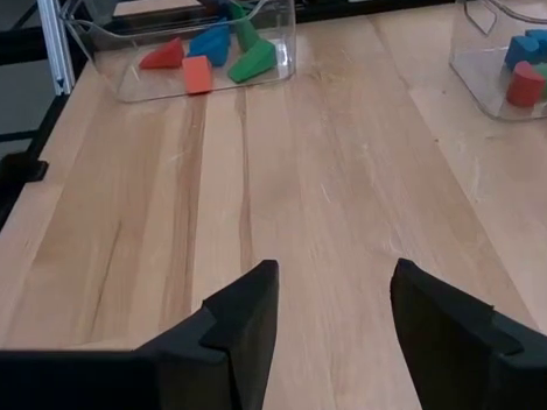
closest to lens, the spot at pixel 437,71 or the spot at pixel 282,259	spot at pixel 282,259
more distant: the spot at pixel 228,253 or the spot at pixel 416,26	spot at pixel 416,26
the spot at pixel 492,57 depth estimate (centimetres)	44
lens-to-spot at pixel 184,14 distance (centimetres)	58
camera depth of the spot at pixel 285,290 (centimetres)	28
